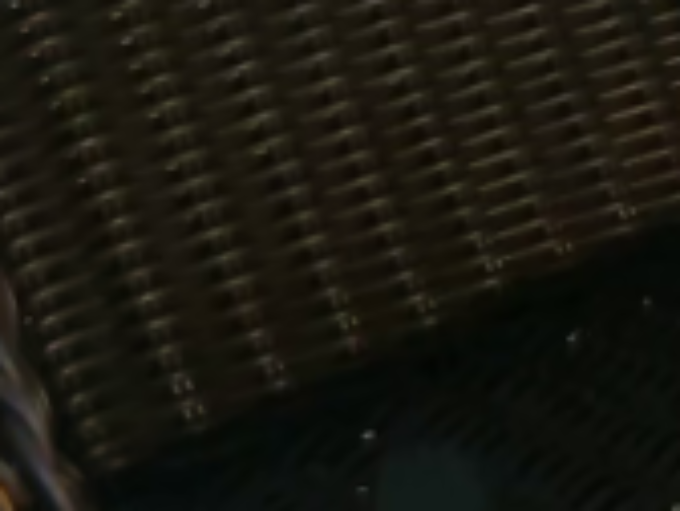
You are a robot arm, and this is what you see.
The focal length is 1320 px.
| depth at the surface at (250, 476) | 26 cm |
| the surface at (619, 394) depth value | 26 cm |
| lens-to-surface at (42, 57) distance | 25 cm |
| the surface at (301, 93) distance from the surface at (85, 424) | 8 cm |
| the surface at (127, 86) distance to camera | 26 cm |
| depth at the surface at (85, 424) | 26 cm |
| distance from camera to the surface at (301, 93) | 27 cm |
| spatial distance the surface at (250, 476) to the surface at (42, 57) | 9 cm |
